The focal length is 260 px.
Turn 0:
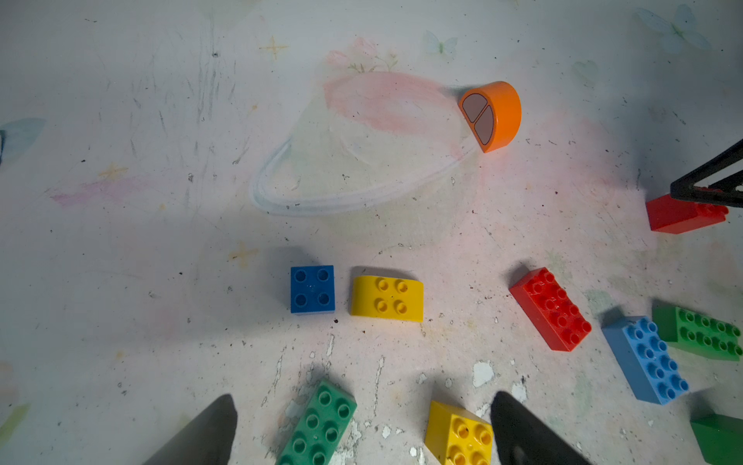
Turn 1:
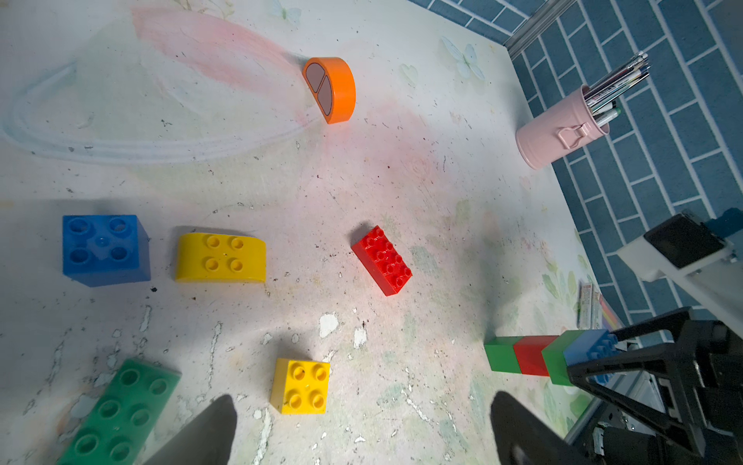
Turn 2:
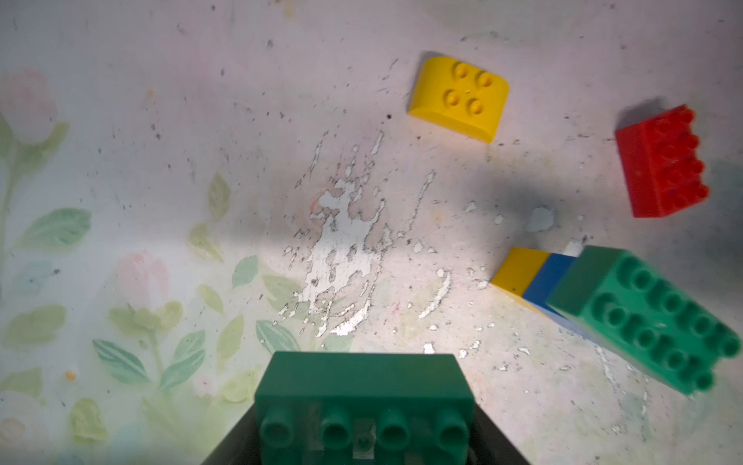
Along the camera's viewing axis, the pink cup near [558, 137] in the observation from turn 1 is 48.7 cm out.
